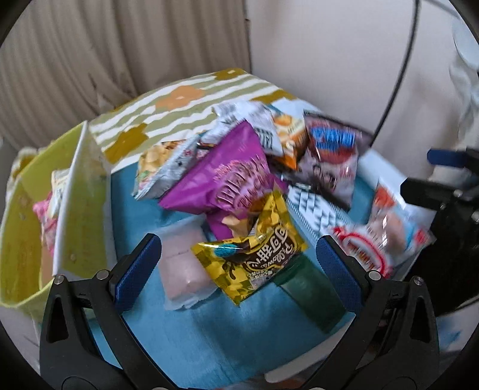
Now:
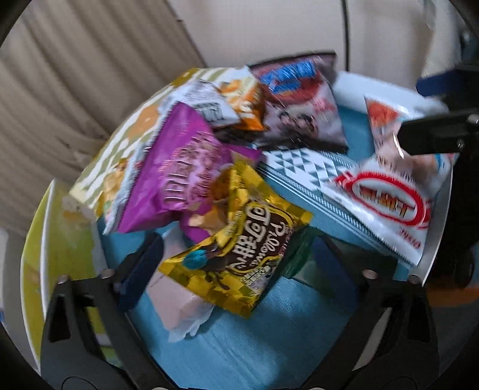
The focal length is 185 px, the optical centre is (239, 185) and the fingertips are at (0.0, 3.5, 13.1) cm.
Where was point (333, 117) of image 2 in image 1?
[349, 183]
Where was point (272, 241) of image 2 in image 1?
[281, 255]
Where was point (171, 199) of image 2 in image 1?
[222, 200]
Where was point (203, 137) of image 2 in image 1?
[259, 162]
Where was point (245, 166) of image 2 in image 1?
[279, 195]
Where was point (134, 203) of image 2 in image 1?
[183, 187]
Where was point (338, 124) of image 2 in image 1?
[351, 190]
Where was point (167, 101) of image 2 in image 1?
[229, 108]
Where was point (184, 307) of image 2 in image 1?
[192, 283]
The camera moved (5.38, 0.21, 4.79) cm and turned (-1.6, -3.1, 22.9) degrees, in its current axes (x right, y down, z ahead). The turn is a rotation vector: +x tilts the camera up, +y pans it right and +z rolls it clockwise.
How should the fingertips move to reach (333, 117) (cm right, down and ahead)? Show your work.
Match in image 1: (349, 183)
Lens distortion: too large to triangulate
Depth ≈ 17.9 cm
Right of the camera ≈ 10.6 cm
Down from the camera ≈ -7.6 cm
From the fingertips = (right, down, depth) − fingertips = (10.6, -7.6, 17.9) − (0.0, 3.5, 13.1) = (10.6, -11.1, 4.8) cm
Between the fingers? no
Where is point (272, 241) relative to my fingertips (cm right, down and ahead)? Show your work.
Match in image 1: (281, 255)
Lens distortion: too large to triangulate
Depth ≈ 13.5 cm
Right of the camera = (x − centre x) × depth / focal length = (272 − 239) × 13.5 / 185 = 2.4 cm
Down from the camera = (y − centre y) × depth / focal length = (241 − 185) × 13.5 / 185 = 4.1 cm
From the fingertips = (right, down, depth) − fingertips = (2.4, 4.1, 13.5) − (0.0, 3.5, 13.1) = (2.4, 0.6, 0.4) cm
Between the fingers? maybe
